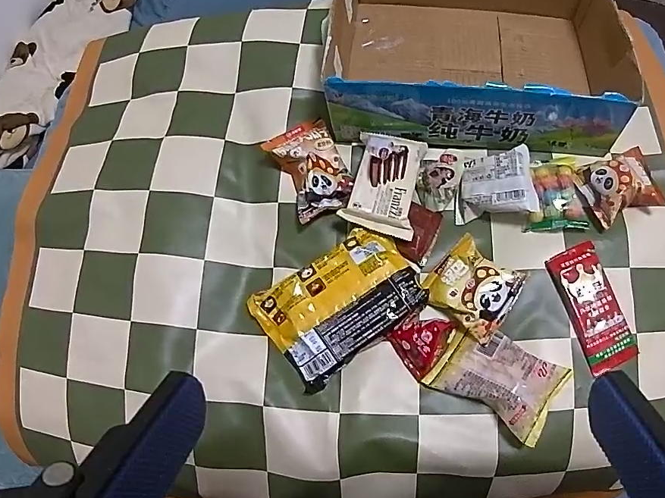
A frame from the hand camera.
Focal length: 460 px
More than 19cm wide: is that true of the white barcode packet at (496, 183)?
No.
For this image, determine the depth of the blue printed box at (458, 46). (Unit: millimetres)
607mm.
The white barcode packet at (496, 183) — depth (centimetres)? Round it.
51cm.
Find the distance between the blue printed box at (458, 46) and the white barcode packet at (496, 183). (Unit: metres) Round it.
0.23m.
